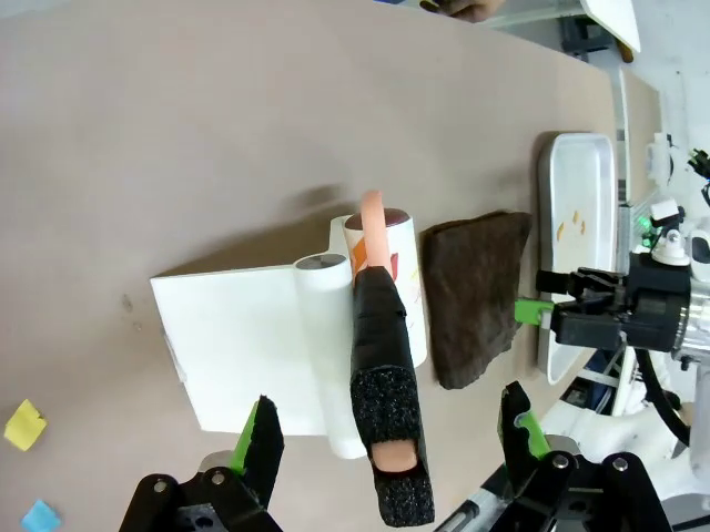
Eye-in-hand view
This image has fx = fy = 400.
> Can you tell how far the spot at (121, 213) is from the camera in inches?
7.2 in
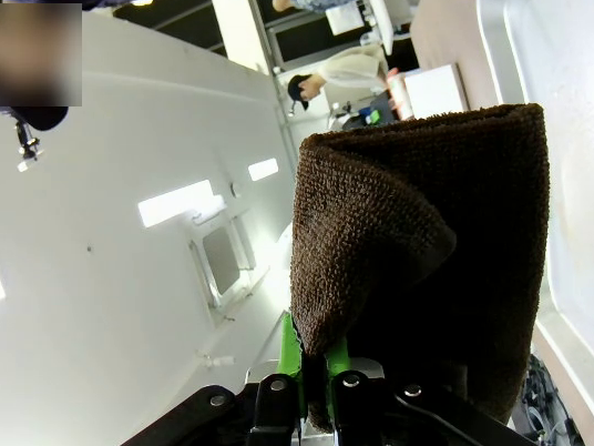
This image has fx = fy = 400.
> Can you tell how far the spot at (83, 72) is from the camera in inches?
91.0 in
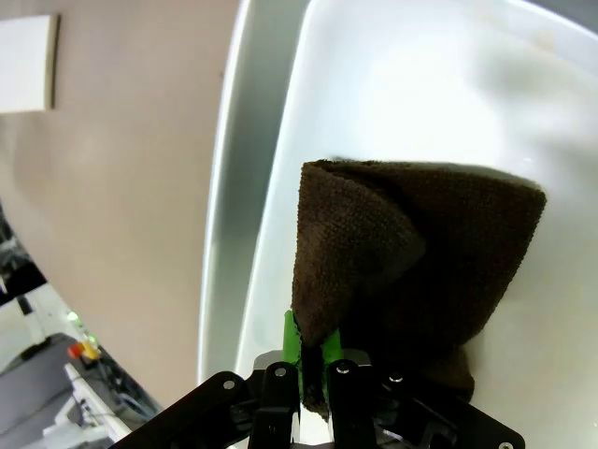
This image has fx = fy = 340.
> Can you tell how far the spot at (138, 181) is from the camera in inches?
9.0 in
